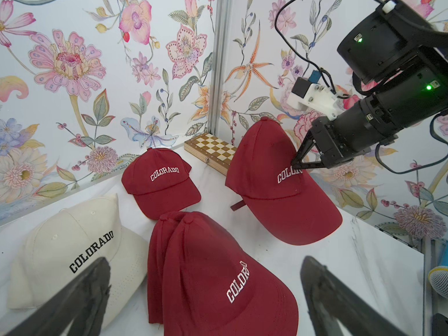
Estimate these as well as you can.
<question>Would pushing the maroon cap seen at (286, 200) toward the gripper mean moving it rightward in the camera's view?</question>
<answer>no</answer>
<question>Tap the cream fabric cap seen at (82, 234) on its side nearest the maroon cap seen at (286, 200). Does it scoot left or right as the camera sees it?</question>
<answer>left</answer>
<question>In a list sorted by increasing x-coordinate, would an object exactly at the image centre come after or before the cream fabric cap seen at (82, 234)?</question>
<answer>after</answer>
